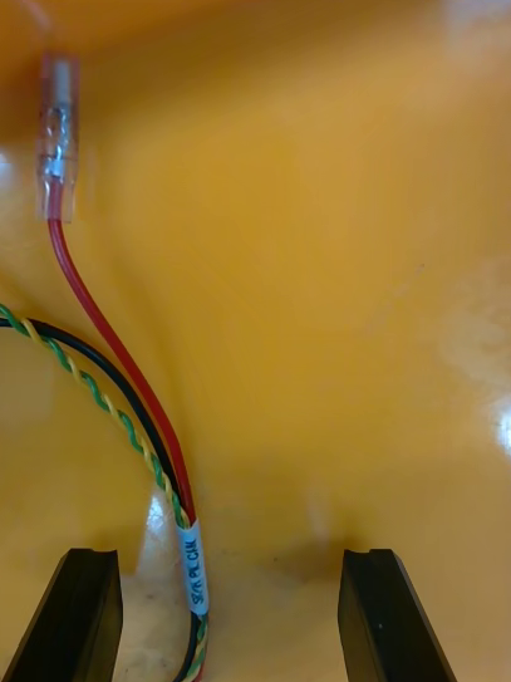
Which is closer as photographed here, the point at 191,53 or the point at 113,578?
the point at 191,53

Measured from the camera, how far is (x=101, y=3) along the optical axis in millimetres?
70

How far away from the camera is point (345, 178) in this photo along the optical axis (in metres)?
0.08

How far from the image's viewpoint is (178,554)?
109mm

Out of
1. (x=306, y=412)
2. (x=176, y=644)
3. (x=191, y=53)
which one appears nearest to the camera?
(x=191, y=53)

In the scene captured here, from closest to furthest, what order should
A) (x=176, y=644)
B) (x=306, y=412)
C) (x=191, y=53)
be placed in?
(x=191, y=53), (x=306, y=412), (x=176, y=644)

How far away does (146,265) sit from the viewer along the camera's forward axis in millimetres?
84

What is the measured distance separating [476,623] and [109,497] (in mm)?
93

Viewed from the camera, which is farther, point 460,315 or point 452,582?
point 452,582

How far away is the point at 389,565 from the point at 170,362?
6.0 centimetres

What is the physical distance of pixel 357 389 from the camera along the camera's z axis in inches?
3.78

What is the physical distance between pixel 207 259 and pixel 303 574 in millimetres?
75

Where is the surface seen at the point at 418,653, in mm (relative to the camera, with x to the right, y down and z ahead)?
(26, 50, 82)

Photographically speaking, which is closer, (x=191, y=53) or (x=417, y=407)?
(x=191, y=53)

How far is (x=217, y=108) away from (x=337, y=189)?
2.3 cm

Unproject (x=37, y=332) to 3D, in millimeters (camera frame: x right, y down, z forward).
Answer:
(-38, -2, 85)

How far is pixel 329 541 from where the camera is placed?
11.0 centimetres

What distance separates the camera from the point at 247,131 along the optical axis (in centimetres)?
7.7

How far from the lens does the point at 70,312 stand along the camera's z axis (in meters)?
0.09

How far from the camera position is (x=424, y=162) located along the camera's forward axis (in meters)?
0.08

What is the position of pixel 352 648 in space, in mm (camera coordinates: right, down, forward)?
(18, 58, 95)

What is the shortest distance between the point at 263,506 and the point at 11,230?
0.238ft
